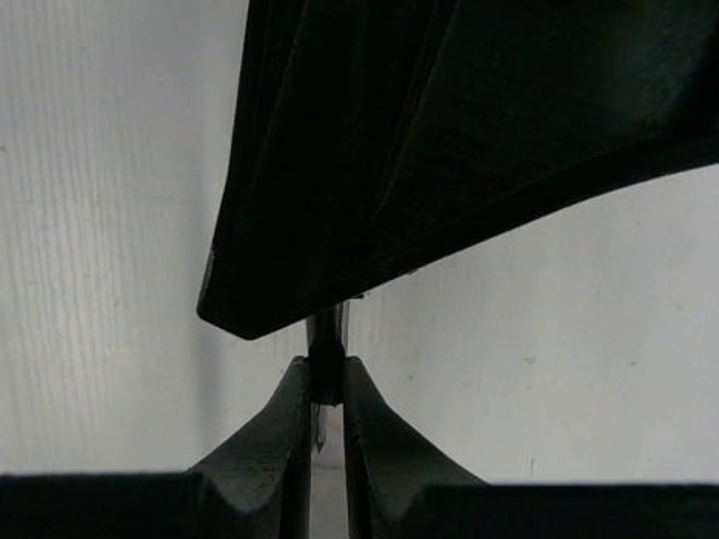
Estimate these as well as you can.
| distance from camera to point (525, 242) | 31.7 centimeters |
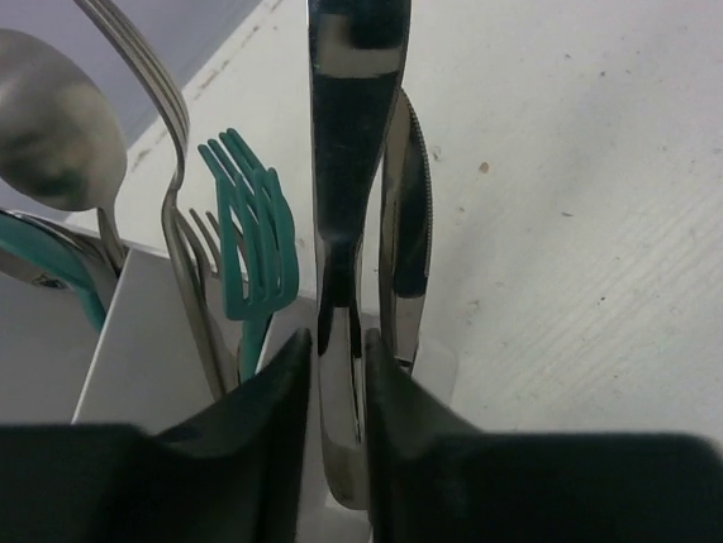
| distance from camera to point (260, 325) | 16.7 centimeters |
